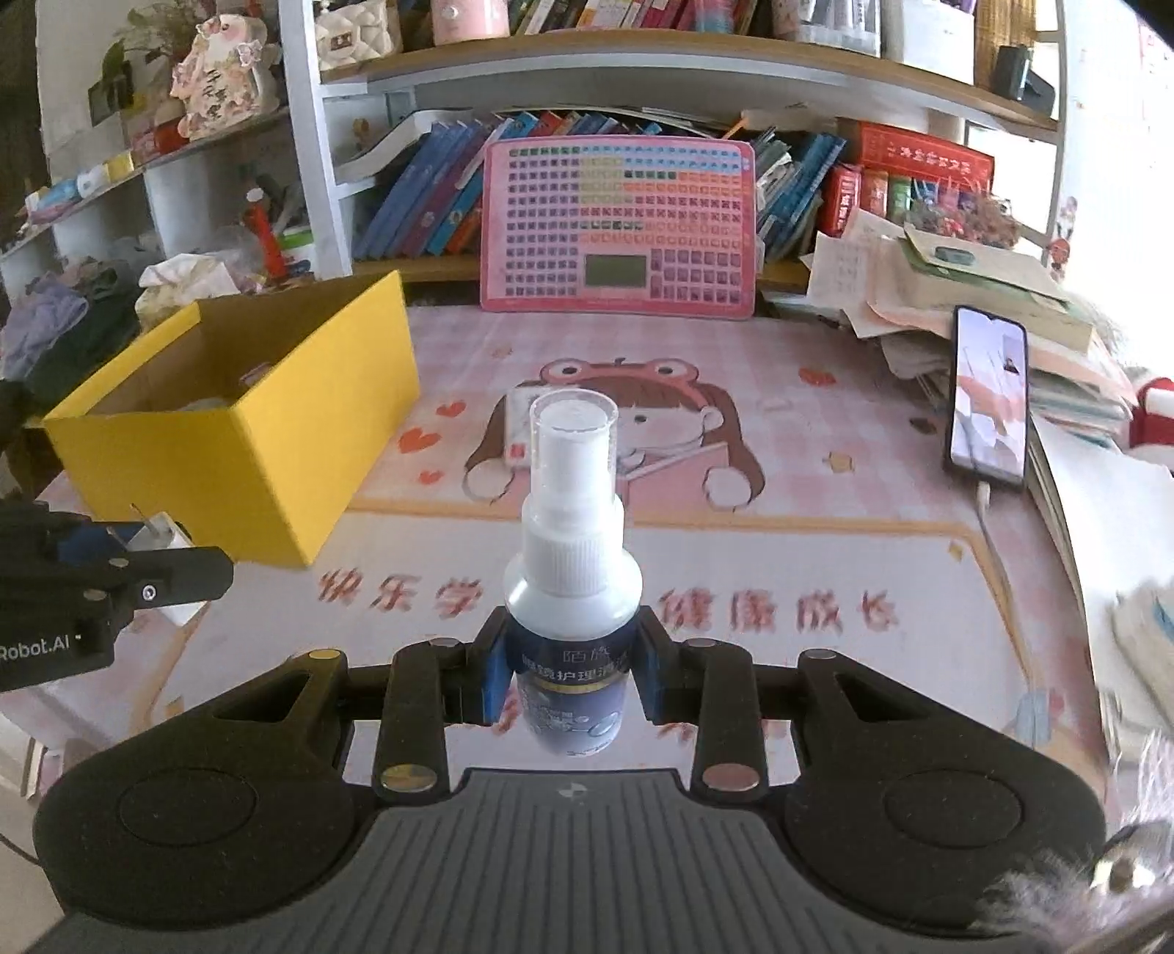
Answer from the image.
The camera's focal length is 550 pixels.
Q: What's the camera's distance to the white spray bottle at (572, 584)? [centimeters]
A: It's roughly 10.4 centimeters from the lens.
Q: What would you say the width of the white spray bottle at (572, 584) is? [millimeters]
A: Looks like 27 millimeters.
